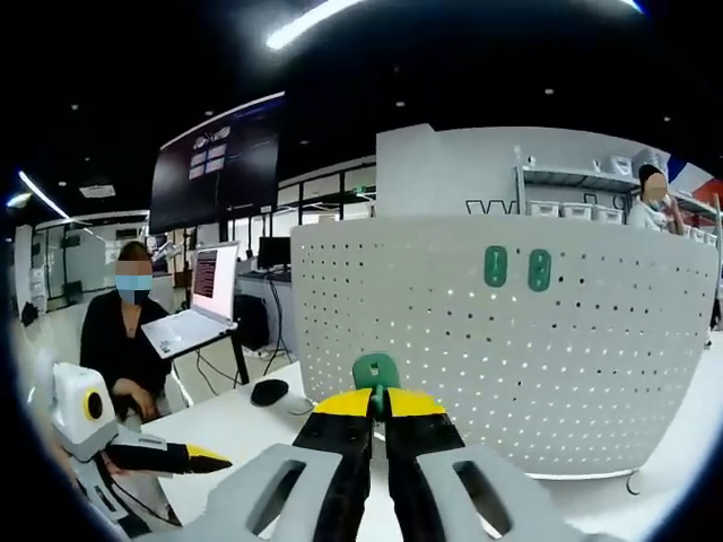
Prompt: Checking: how far is the green hook assembly at (375, 370) from pixel (246, 281) (feet)? Round it.
Response: 9

Prompt: Pixel (220, 360) or the green hook assembly at (375, 370), which one's closer?
Response: green hook assembly at (375, 370)

Prompt: From where this photo was taken, how far away is pixel (201, 321) (feet)? Round it.
Response: 2

Prompt: Pixel (263, 279) is less than 13 ft from camera, true?
Response: Yes.

Prompt: So which is further, pixel (273, 434) or pixel (246, 281)?
Response: pixel (246, 281)

